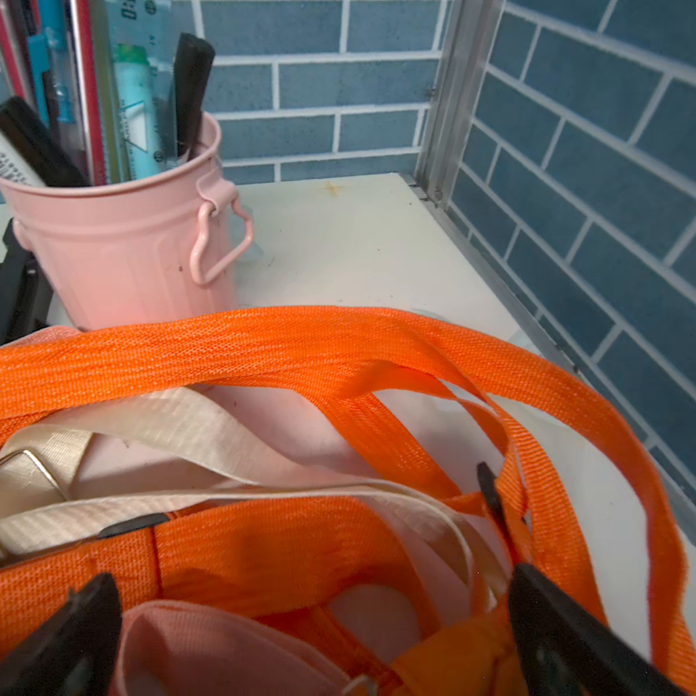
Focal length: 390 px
the coarse woven strap seen at (319, 351) distance along gripper axis - 9.0 cm
planar gripper move to the coarse woven strap seen at (319, 351) - Right: 0.5 cm; up: 1.6 cm
